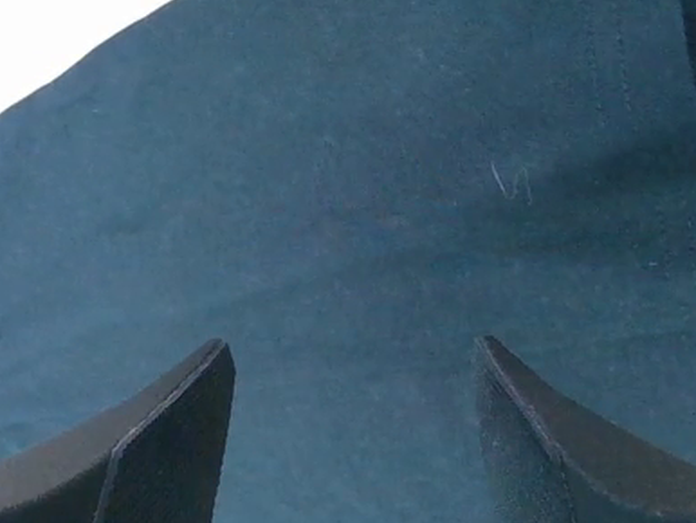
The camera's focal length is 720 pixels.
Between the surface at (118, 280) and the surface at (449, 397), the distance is 5.7 inches.
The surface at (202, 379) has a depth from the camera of 5.0 inches.
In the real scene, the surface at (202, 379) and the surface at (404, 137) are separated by 4.1 inches, point to point.
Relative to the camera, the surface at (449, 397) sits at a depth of 9.3 inches.
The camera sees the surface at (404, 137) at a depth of 8.0 inches.
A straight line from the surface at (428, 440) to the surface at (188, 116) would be 5.5 inches long.
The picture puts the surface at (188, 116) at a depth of 9.6 inches.
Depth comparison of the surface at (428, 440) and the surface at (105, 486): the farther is the surface at (428, 440).
